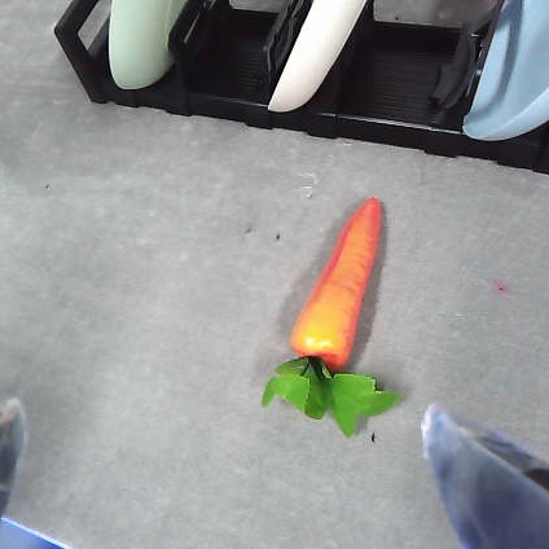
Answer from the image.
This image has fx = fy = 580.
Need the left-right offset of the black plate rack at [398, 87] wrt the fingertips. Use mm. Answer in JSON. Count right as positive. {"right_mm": 136}
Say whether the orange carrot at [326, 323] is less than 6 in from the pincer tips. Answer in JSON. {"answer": false}
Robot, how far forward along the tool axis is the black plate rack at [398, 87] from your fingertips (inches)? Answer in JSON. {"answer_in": 15.2}
